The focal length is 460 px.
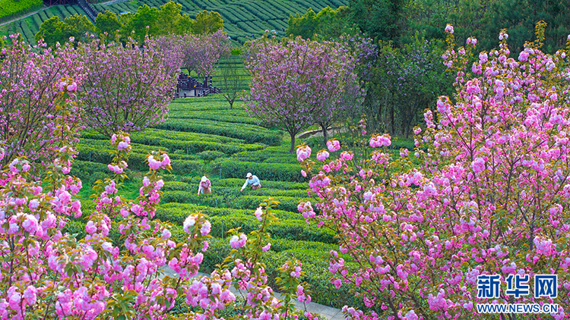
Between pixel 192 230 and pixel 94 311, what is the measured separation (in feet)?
3.41

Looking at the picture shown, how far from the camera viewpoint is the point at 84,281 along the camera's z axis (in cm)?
390

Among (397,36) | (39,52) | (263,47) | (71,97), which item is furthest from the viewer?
(397,36)

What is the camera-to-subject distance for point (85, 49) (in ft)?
58.4

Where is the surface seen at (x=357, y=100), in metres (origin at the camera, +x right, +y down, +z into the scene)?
(3.38, -2.78, 21.66)

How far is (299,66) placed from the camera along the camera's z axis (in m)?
19.7

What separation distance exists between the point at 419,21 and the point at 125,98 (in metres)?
16.9

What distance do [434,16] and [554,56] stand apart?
15.8 metres

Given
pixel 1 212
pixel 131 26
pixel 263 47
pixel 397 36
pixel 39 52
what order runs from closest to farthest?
pixel 1 212 → pixel 39 52 → pixel 263 47 → pixel 397 36 → pixel 131 26

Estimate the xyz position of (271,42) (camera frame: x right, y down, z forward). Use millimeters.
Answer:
(-653, -5806, 22844)

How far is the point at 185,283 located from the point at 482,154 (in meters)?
3.97

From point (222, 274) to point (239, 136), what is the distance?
20518mm

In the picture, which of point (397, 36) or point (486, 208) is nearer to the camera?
point (486, 208)

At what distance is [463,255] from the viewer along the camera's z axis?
551 centimetres

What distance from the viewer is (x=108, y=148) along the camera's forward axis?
20406 millimetres

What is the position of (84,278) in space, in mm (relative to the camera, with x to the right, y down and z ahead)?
(-1778, 1056, 4129)

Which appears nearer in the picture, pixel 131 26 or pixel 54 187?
pixel 54 187

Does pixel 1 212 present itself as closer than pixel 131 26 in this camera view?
Yes

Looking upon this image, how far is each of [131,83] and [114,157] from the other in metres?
13.7

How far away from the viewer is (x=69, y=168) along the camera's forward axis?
5395mm

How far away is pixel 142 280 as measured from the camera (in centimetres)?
451

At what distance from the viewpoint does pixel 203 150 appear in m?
21.9

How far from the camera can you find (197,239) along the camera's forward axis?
4.28m
